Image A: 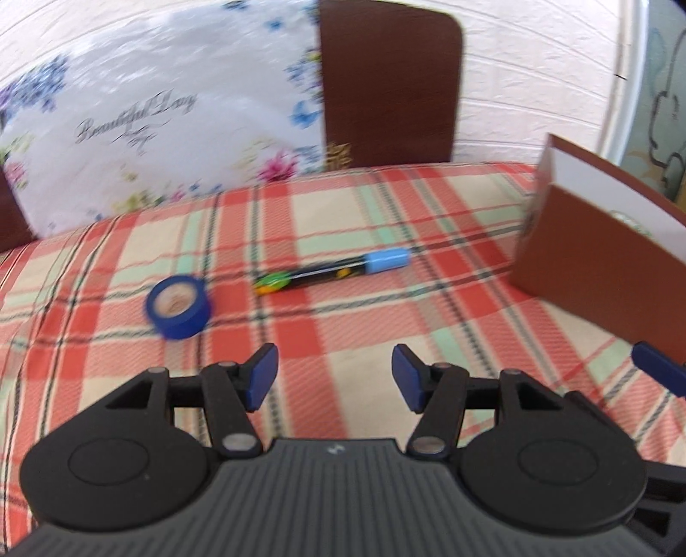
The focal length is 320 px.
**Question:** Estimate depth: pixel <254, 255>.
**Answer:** 11.5 inches

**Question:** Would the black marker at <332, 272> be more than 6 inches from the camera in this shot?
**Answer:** Yes

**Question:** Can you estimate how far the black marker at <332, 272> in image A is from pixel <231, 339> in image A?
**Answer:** 3.9 inches

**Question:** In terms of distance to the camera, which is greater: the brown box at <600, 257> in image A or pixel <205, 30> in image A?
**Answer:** Pixel <205, 30> in image A

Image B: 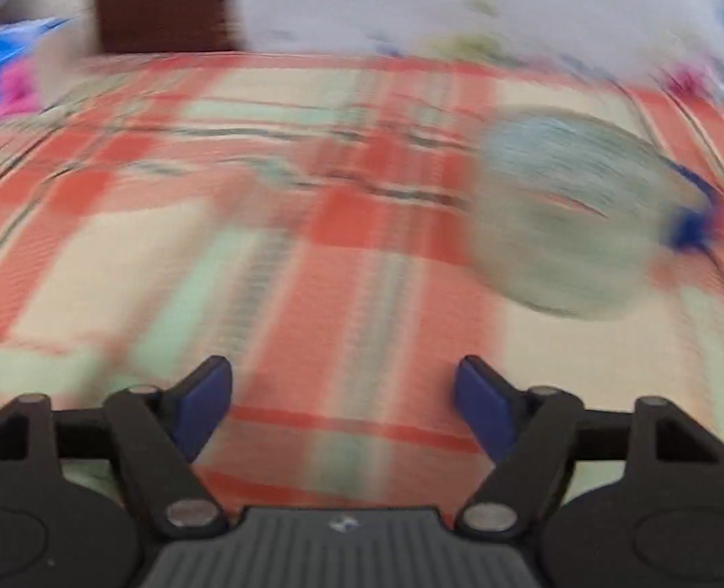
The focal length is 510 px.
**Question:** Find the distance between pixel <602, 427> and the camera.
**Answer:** 3.5 inches

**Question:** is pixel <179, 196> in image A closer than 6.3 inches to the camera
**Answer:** No

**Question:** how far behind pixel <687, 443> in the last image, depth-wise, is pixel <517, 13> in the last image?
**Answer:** 11.0 inches

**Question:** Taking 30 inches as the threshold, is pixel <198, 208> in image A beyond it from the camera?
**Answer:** No

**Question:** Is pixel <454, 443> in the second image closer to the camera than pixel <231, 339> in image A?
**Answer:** Yes

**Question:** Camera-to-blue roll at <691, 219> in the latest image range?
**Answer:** 7.8 inches

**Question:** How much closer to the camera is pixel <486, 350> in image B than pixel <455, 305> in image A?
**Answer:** 3.3 inches

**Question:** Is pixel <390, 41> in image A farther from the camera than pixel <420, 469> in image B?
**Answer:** Yes

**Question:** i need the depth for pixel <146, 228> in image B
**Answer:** 7.9 inches

